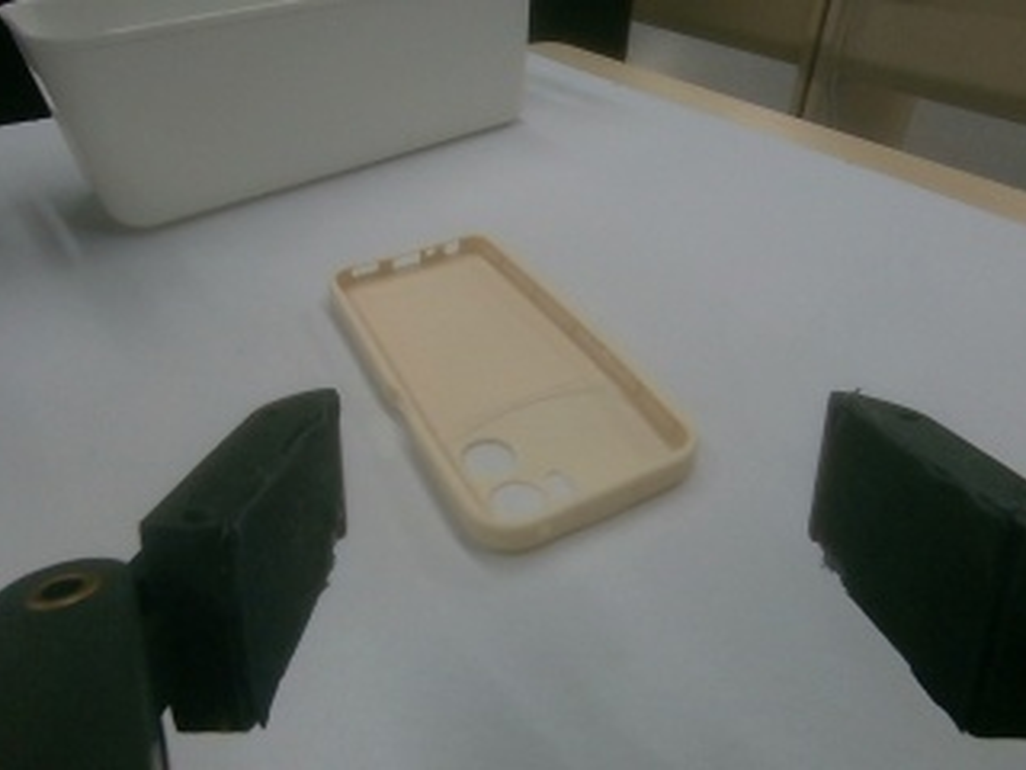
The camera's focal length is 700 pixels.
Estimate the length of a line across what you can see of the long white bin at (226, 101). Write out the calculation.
Physical size ≈ 25.6 cm
Edge pixels: (56, 112), (517, 112)
Apparent size = 517 - 56 = 461 px
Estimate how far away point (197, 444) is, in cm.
24.1
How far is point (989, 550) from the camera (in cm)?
6.6
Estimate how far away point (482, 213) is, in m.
0.365
